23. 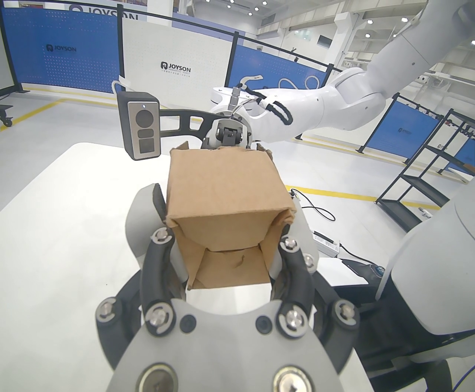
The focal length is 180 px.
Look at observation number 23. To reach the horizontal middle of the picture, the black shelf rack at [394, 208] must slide left.
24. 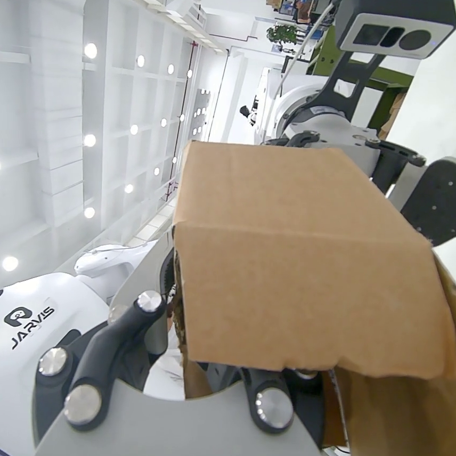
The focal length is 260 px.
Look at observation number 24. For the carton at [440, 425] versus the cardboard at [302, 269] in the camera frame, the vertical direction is down.
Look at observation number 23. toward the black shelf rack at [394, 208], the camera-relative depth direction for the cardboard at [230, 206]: farther
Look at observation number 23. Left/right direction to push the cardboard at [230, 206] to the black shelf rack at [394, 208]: right.
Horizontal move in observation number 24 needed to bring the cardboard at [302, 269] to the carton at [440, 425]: right.
